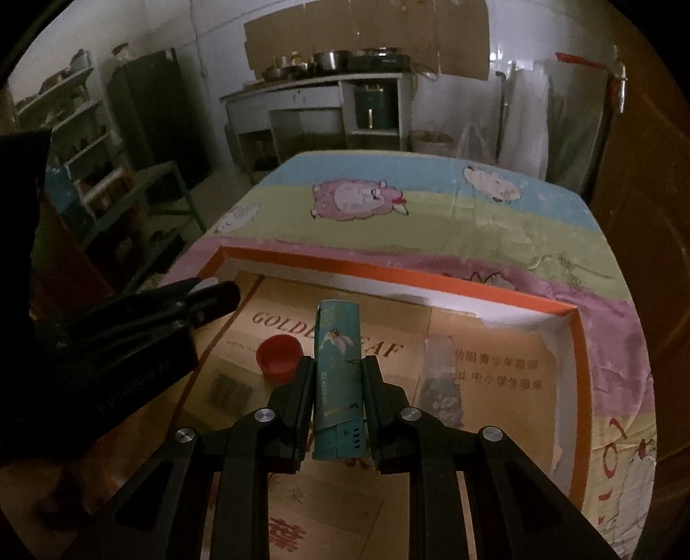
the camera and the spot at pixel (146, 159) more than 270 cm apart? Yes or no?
No.
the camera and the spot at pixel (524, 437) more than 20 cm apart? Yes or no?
No.
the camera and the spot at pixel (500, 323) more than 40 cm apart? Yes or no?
No.
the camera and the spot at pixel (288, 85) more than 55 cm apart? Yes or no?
Yes.
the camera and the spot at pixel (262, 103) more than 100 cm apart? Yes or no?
Yes.
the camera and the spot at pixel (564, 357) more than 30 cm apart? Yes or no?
No.
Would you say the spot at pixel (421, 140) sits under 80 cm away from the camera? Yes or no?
No.
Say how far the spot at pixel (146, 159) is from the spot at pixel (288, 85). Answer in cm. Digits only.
147.5
